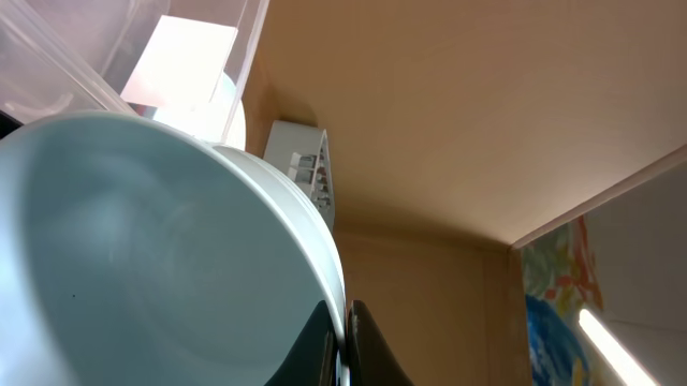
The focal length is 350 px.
1. I'd like to know the distance between the surface at (x=571, y=23) and the surface at (x=477, y=247). [centimetres]
approx. 79.4 centimeters
2. Is distance camera to the surface at (x=490, y=324) smaller than 78 centimeters? True or false?
false
3. What's the 3D distance the surface at (x=652, y=36) to the surface at (x=633, y=156)? [centimetres]
approx. 27.2 centimeters
4. the camera and the surface at (x=367, y=238) more than 80 centimeters apart? True or false?
true
5. Say the depth of the surface at (x=477, y=247). [centimetres]
approx. 111.5 centimeters
6. Which has the larger depth value, the surface at (x=633, y=156) or the surface at (x=571, y=23)?
the surface at (x=633, y=156)
7. What's the distance from my viewpoint to the surface at (x=430, y=165)? [centimetres]
approx. 76.0 centimeters
8. Need depth of the surface at (x=652, y=36) from the camera. [centimetres]
approx. 43.7 centimeters
